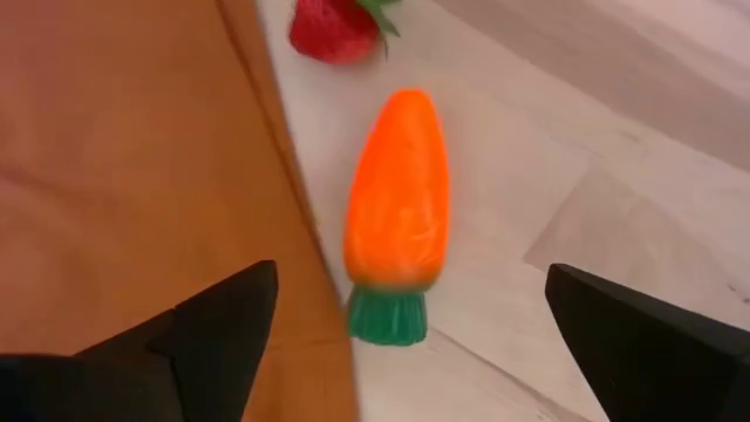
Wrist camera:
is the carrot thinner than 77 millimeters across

Yes

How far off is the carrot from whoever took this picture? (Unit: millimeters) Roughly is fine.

The carrot sits about 124 millimeters away.

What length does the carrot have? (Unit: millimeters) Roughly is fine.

Around 89 millimeters, longest side.

